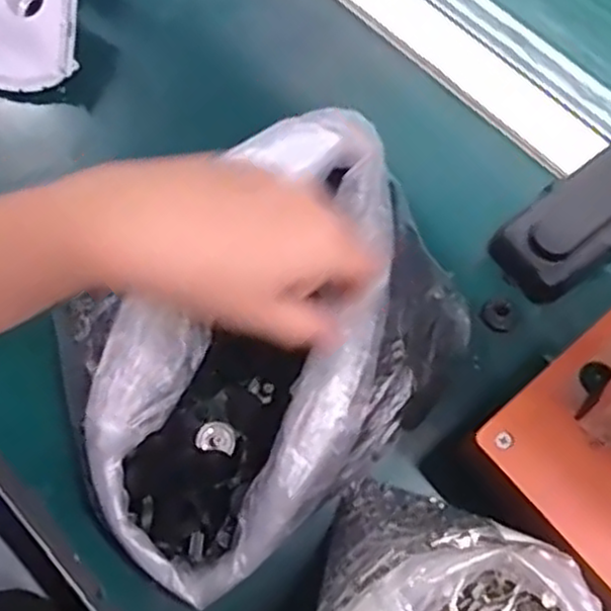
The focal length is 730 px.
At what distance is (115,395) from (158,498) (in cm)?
5.5

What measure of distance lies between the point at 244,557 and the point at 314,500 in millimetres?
40

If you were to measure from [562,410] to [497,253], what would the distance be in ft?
0.414

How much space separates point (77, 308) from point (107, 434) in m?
0.071

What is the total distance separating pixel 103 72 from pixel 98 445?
24.1 cm

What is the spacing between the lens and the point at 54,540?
1.197ft

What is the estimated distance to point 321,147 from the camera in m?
0.361

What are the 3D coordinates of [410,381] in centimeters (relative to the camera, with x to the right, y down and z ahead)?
(5.1, 3.7, 35.8)

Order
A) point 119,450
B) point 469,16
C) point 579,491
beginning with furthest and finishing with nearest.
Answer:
1. point 469,16
2. point 119,450
3. point 579,491

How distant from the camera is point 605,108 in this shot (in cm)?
46.9

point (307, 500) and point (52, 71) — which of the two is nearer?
point (307, 500)

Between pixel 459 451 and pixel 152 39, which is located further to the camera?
pixel 152 39

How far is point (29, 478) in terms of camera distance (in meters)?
0.371

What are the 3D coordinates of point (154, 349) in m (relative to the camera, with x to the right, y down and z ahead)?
(-0.073, 0.021, 0.354)

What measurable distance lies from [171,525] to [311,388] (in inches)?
3.75

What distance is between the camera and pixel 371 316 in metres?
0.353

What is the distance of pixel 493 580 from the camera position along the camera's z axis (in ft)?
0.936

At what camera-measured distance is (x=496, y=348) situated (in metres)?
0.403

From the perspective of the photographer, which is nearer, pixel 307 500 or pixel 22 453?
pixel 307 500

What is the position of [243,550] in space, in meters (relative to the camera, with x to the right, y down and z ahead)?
(-0.028, 0.110, 0.332)

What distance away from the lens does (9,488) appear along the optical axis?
0.376 metres

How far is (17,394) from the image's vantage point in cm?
37.9

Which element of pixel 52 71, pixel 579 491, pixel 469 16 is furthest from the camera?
pixel 469 16
